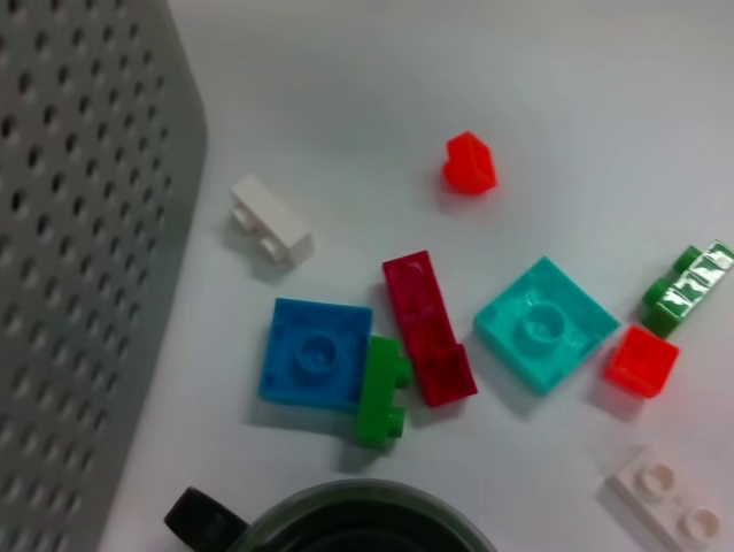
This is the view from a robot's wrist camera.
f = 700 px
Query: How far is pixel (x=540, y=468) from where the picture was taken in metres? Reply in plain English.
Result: The distance between the lens and pixel (x=540, y=468) is 0.208 m.
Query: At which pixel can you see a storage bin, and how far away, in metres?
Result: (x=68, y=230), 0.156 m
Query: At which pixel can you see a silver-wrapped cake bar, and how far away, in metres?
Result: I don't see a silver-wrapped cake bar.
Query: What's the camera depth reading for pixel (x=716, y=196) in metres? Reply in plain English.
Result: The camera is separated from pixel (x=716, y=196) by 0.240 m.
